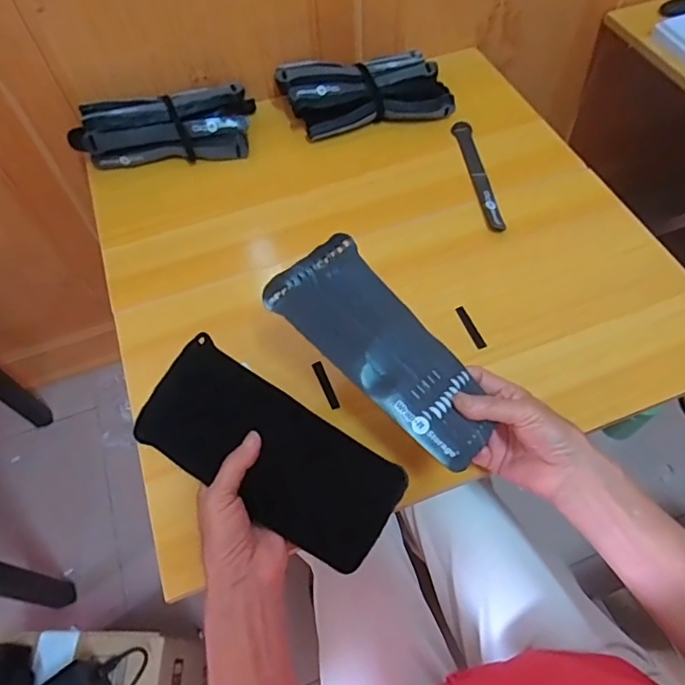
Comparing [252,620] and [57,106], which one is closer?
[252,620]

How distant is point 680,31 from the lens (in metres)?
0.777

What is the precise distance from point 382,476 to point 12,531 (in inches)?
35.42

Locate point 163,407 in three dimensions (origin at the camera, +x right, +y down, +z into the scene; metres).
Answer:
(-0.138, 0.050, 0.406)

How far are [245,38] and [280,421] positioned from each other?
55.2 centimetres

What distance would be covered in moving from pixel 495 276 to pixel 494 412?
275 millimetres

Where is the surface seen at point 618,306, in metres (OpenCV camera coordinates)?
(0.292, -0.038, 0.555)

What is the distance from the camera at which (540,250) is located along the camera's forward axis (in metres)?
0.593

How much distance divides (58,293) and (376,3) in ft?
2.228

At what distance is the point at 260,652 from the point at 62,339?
837mm

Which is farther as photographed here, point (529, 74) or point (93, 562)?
point (93, 562)

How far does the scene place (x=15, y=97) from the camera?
0.643 meters

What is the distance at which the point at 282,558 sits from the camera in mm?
370

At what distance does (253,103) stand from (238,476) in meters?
0.565

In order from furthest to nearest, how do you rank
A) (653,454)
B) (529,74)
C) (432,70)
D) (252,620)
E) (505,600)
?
(653,454), (529,74), (432,70), (505,600), (252,620)

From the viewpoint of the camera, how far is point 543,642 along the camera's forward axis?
18.06 inches

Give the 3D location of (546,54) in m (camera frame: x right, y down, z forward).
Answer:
(0.332, -0.468, 0.854)

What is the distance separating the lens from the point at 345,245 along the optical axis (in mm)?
440

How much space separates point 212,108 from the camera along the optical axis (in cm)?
67.8

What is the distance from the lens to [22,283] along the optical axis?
0.868 m

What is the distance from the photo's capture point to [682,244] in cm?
107.5

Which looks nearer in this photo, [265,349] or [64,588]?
[265,349]

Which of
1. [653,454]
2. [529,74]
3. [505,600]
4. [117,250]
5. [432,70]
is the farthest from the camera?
[653,454]
